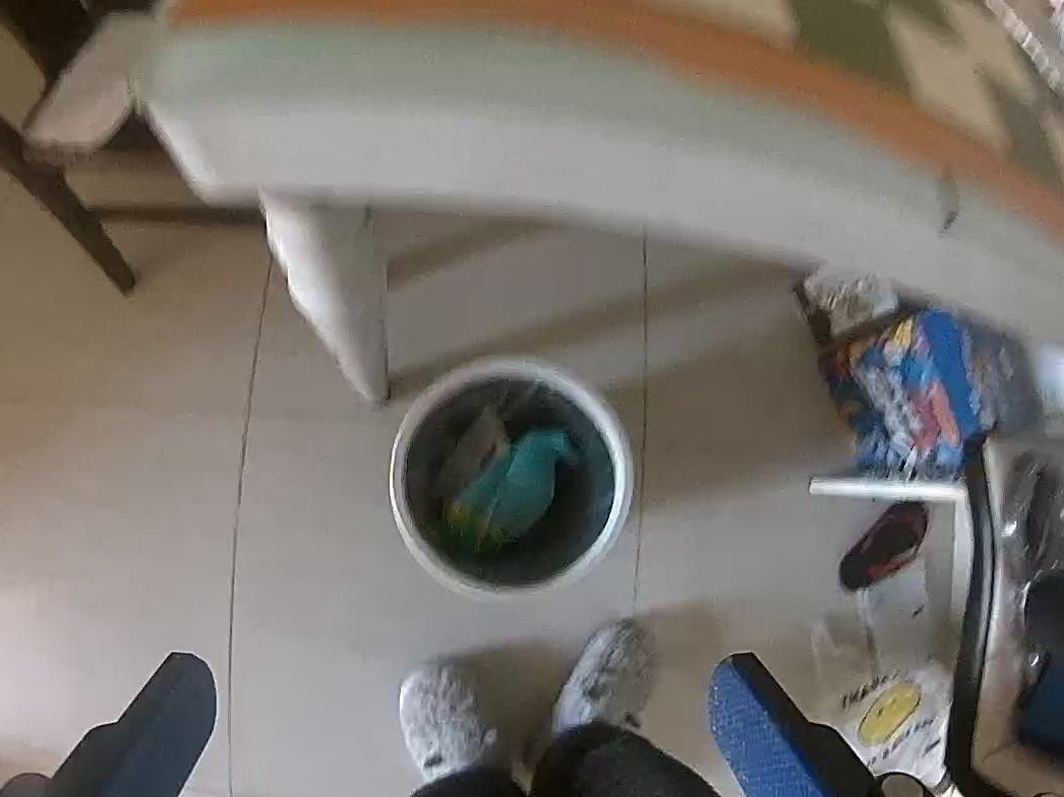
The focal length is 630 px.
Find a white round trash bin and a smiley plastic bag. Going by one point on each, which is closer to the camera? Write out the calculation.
White round trash bin: at (607, 500), depth ≈ 64.6 cm
Smiley plastic bag: at (886, 720), depth ≈ 79.5 cm
Comparison: 64.6 < 79.5
Closer: white round trash bin
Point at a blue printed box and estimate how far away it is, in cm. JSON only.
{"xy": [922, 389], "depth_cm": 71.8}
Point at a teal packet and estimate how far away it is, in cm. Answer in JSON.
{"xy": [519, 481], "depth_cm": 71.0}
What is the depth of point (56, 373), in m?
0.842
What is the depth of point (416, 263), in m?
0.901
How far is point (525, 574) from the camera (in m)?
0.647
